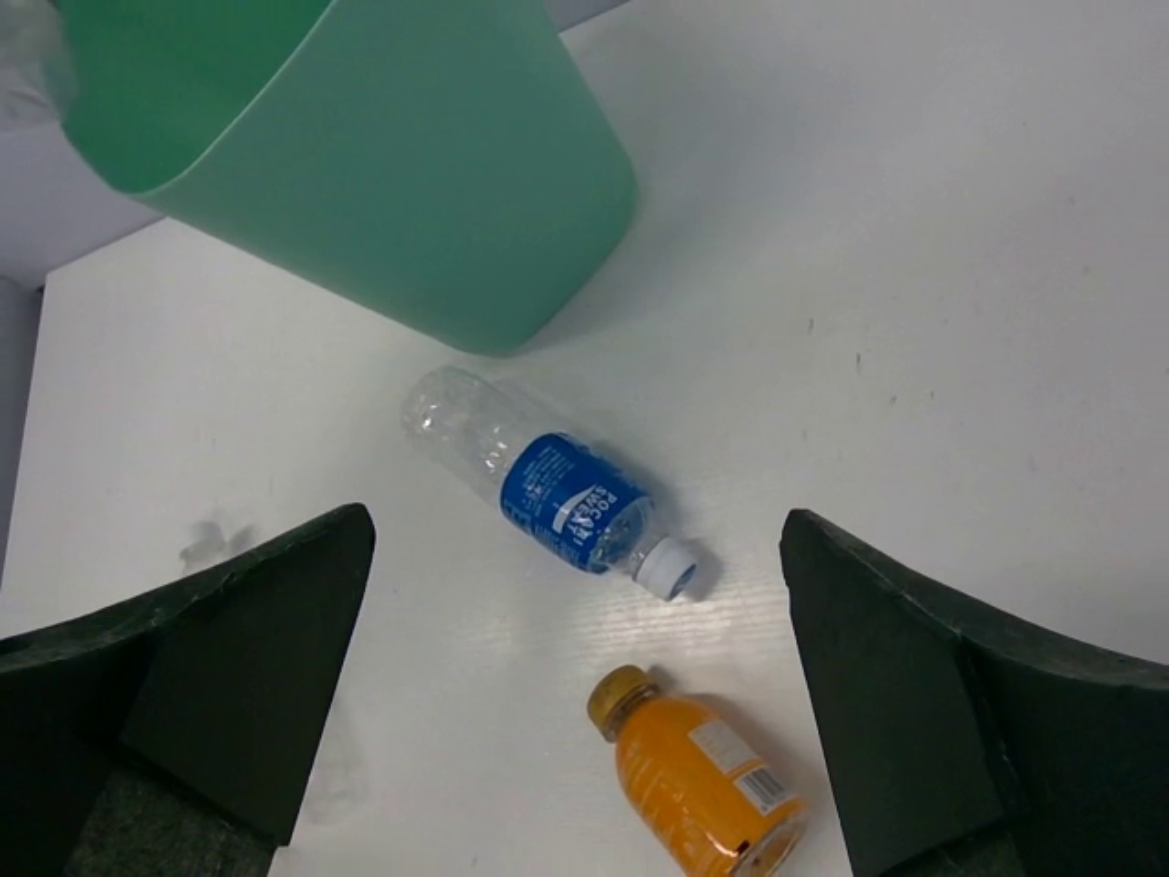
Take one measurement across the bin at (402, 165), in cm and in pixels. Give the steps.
Physical size ≈ 29.0 cm
Edge pixels: (101, 177), (634, 177)
Size in pixels = 634 − 101 = 533 px
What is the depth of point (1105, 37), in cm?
39.1
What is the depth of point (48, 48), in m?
0.344
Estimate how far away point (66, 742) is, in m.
0.068
